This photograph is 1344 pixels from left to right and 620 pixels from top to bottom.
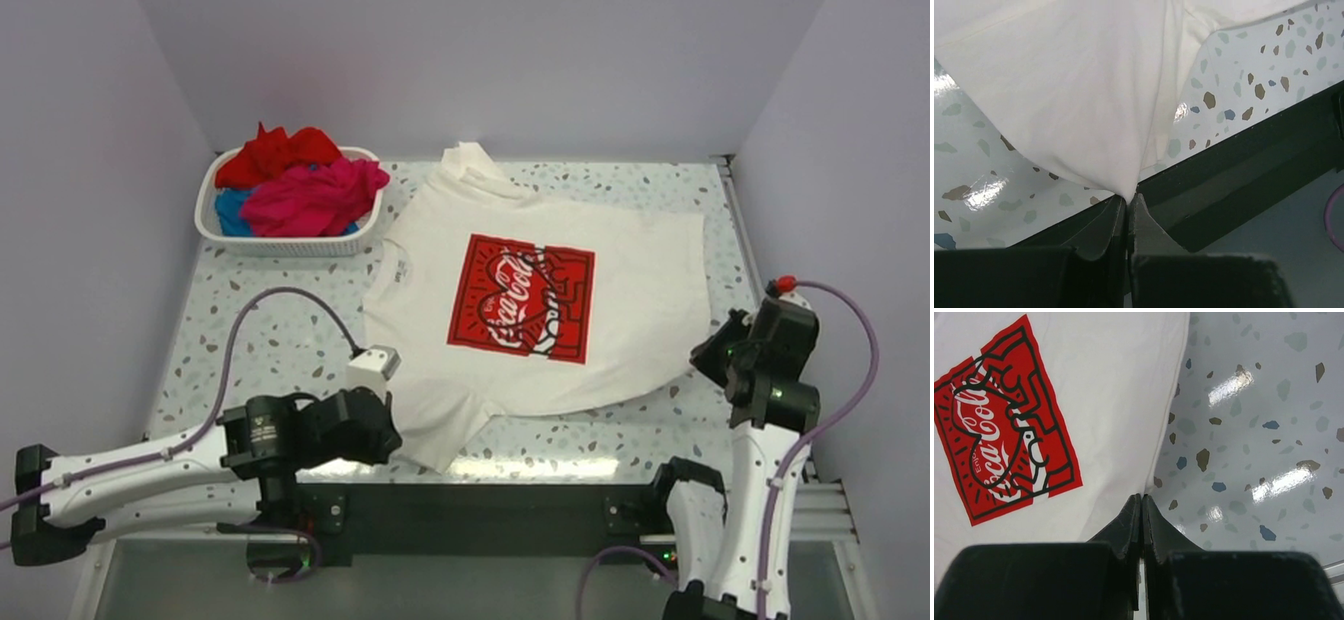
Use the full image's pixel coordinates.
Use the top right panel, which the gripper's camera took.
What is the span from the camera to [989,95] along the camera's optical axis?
0.200 meters

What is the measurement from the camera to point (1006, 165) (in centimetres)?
21.7

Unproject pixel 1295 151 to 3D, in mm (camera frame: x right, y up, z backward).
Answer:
(202, 6, -327)

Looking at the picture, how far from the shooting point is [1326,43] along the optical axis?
31.8 centimetres

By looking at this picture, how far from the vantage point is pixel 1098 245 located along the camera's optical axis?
0.075m

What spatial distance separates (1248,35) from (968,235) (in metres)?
0.345

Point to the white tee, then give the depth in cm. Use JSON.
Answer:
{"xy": [1081, 96], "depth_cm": 21.3}

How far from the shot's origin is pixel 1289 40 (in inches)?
11.67

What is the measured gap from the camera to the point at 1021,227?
0.231 m

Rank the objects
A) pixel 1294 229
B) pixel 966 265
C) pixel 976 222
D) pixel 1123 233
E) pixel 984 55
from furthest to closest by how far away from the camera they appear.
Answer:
pixel 1294 229 → pixel 976 222 → pixel 984 55 → pixel 1123 233 → pixel 966 265

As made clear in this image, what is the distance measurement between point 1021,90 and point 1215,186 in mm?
225

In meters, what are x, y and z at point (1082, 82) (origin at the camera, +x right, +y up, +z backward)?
(-0.052, 0.063, -0.212)

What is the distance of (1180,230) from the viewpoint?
0.945ft

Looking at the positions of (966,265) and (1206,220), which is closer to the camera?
(966,265)

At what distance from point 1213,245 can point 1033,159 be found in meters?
0.231

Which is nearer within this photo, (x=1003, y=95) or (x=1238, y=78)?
(x=1003, y=95)

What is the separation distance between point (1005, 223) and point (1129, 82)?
0.556 feet

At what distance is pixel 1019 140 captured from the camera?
210 mm
